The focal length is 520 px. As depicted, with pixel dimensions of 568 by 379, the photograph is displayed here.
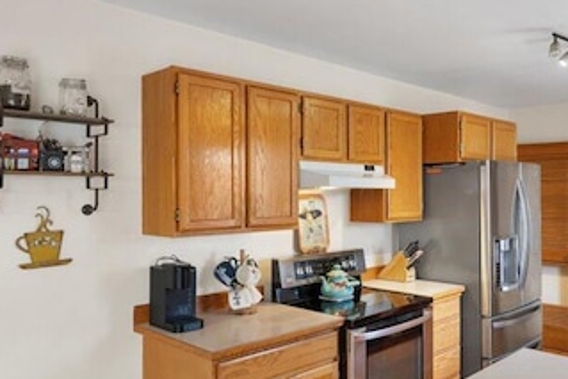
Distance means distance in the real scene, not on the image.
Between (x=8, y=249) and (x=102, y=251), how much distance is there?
0.38 m

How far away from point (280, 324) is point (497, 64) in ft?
7.54

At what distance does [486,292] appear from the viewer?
345 centimetres

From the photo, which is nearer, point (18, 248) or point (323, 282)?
point (18, 248)

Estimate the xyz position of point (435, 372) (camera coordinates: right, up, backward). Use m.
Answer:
(0.98, -1.18, -3.25)

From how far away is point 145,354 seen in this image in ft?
8.64

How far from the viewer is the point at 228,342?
2.29 m

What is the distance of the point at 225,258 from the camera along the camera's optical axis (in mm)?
2940

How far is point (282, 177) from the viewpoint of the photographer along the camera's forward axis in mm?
2838

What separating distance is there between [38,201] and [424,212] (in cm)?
256

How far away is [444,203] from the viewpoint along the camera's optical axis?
371 centimetres

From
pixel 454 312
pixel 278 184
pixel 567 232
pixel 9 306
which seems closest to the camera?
pixel 9 306

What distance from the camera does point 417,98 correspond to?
417 centimetres

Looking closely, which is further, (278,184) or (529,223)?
(529,223)

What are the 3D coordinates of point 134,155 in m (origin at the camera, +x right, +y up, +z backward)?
(-0.70, 0.16, -2.64)

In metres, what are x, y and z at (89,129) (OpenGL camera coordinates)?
(-0.86, 0.27, -2.51)

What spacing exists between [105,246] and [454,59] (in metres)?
2.38

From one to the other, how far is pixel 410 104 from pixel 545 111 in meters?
1.80

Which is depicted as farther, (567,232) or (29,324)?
(567,232)

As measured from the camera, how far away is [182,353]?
93.5 inches

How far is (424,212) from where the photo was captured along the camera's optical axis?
383cm

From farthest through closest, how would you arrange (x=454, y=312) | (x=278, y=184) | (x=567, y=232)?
(x=567, y=232), (x=454, y=312), (x=278, y=184)

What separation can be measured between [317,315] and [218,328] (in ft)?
1.71
